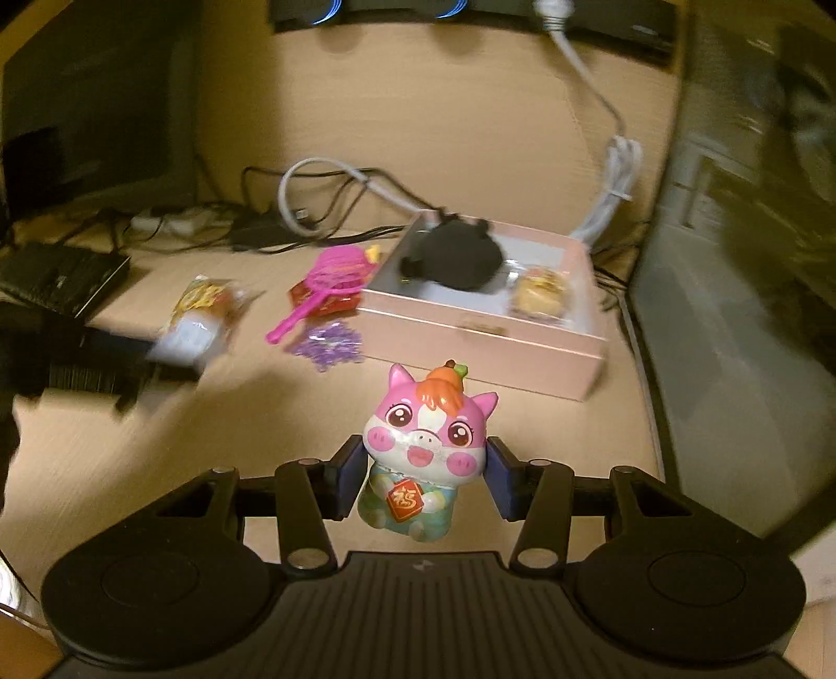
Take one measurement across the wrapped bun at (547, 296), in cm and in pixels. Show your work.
True span ~ 5.6 cm
Opposite edges: (516, 283), (566, 304)
Span in the image = sqrt((566 - 516)**2 + (304 - 283)**2) = 54 px
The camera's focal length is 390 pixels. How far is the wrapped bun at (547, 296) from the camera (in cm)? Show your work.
Depth = focal length * true span / span in the image = 390 * 5.6 / 54 = 40.4 cm
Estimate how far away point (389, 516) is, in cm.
11.5
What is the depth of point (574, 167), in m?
0.403
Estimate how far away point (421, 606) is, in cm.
4.7
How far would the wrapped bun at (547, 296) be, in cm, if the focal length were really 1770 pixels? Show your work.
Depth = focal length * true span / span in the image = 1770 * 5.6 / 54 = 183.6 cm
